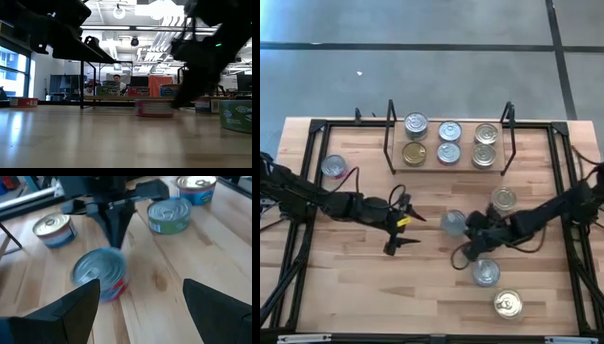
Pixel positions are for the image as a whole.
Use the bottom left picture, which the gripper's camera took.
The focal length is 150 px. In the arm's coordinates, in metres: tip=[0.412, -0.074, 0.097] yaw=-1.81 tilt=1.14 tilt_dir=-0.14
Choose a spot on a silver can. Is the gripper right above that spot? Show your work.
Silver can: pixel (101, 273)
Where the gripper would land: (157, 337)
Error right in the image: about -0.066 m
Error up in the image: about 0.078 m
Image right, in the arm's axes = (cos(yaw), sin(yaw)) = (cos(-1.81), sin(-1.81)) = (-0.237, -0.972)
Image up, in the arm's axes = (-sin(yaw), cos(yaw)) = (0.972, -0.237)
Move = error right * image right + error up * image up = -0.066 * (-0.237, -0.972) + 0.078 * (0.972, -0.237) = (0.091, 0.046) m
Target = tip + move = (0.412, -0.074) + (0.091, 0.046) = (0.503, -0.028) m
Distance to move = sqrt(0.091^2 + 0.046^2) = 0.102 m
Lined up (within 0.02 m)? 0.102 >= 0.02, so no
